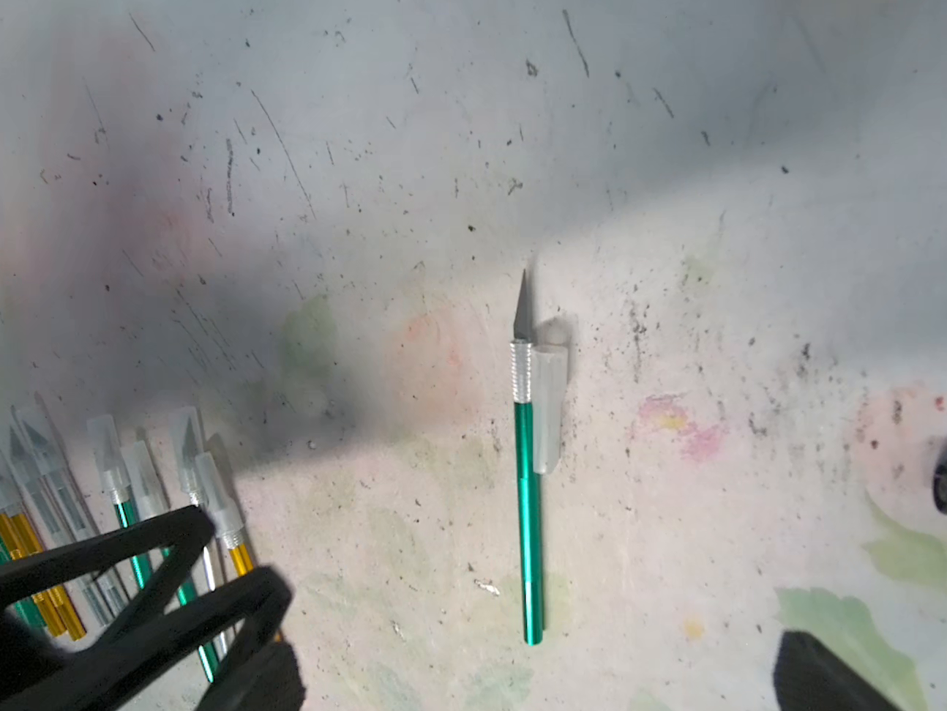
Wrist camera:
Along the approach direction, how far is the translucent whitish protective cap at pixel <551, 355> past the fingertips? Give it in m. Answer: 0.095 meters
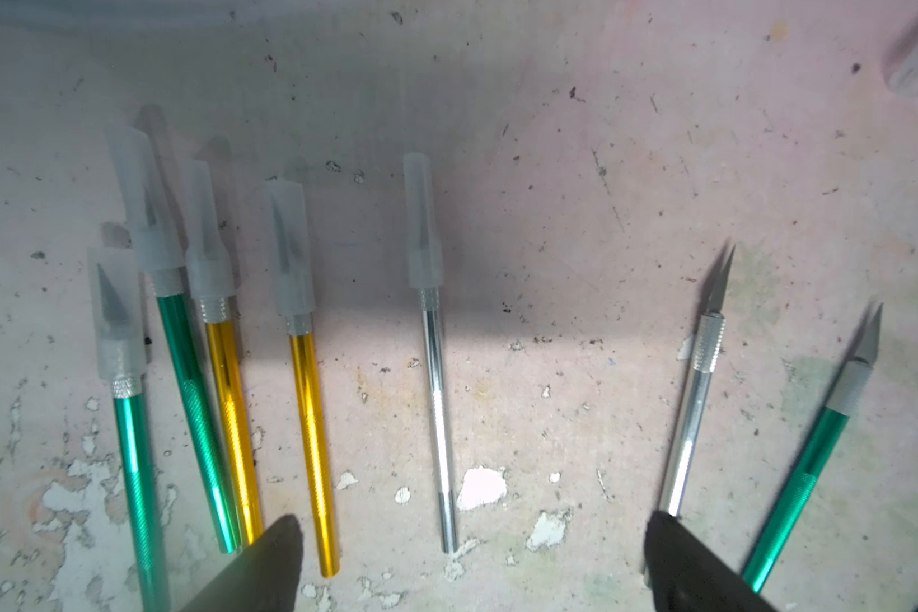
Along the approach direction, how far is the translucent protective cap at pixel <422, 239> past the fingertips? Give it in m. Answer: 0.064 meters
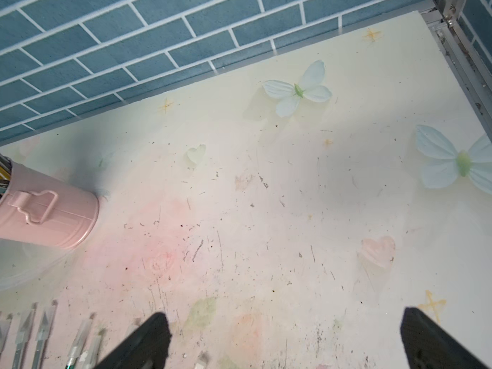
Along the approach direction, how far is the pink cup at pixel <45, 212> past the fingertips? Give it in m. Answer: 0.205 meters
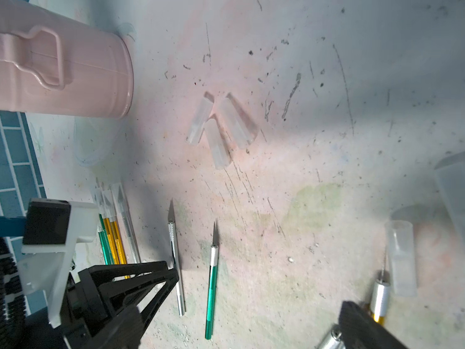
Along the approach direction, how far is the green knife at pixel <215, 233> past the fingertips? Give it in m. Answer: 0.109 meters
